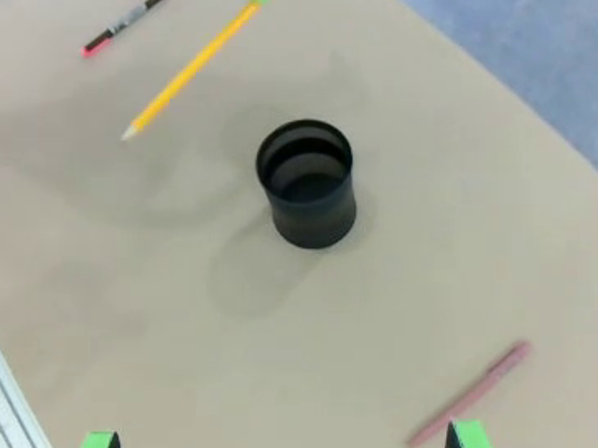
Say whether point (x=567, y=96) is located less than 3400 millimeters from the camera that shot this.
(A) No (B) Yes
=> B
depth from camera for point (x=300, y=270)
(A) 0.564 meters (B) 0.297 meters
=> A
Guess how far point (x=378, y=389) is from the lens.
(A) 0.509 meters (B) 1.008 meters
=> A
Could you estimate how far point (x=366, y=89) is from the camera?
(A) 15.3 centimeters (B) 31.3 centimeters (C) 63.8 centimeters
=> C
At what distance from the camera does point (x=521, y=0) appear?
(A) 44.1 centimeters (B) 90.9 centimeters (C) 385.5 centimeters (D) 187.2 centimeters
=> D
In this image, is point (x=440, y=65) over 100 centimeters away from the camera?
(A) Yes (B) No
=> B
